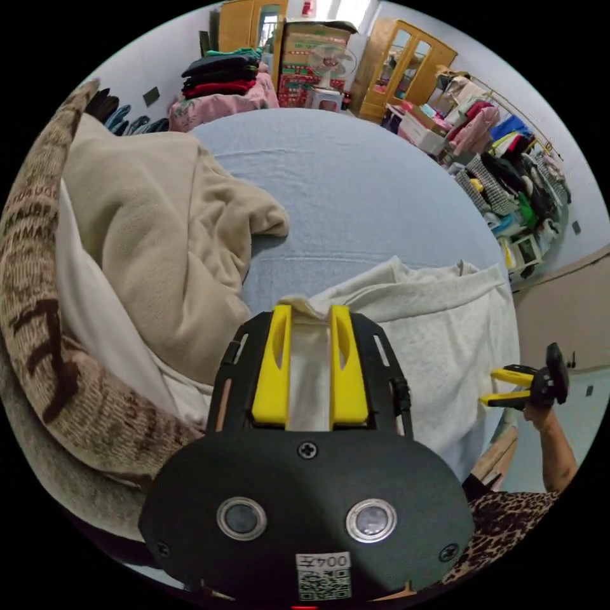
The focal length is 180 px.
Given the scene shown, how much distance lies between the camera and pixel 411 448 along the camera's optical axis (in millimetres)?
44

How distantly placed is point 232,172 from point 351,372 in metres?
0.377

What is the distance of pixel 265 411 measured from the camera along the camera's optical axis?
62mm

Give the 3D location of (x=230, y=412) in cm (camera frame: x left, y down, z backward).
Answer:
(3.0, 4.0, -6.0)

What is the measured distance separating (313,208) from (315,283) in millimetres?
128

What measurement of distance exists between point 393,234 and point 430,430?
33.9 cm

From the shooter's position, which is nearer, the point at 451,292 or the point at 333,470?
the point at 333,470

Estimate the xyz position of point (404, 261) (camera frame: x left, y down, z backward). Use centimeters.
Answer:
(-16.1, -8.1, -26.3)

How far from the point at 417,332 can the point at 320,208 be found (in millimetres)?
245

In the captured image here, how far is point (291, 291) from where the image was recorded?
0.765 feet

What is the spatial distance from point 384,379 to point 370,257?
22.1 centimetres

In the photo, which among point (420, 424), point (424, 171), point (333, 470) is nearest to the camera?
point (333, 470)

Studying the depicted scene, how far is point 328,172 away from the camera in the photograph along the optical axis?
0.927ft

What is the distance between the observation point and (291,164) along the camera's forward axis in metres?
0.278

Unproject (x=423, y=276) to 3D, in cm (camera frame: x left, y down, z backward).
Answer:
(-19.2, -5.5, -25.4)

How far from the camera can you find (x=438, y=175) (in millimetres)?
346

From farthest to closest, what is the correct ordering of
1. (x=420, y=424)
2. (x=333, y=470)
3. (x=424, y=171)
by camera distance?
1. (x=424, y=171)
2. (x=420, y=424)
3. (x=333, y=470)

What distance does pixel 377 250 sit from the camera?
25.8 cm

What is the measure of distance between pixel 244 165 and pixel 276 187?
0.316 feet

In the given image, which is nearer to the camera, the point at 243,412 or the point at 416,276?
the point at 243,412

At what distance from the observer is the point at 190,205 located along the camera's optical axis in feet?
0.622

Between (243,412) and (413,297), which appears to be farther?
(413,297)

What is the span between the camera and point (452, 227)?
11.95 inches
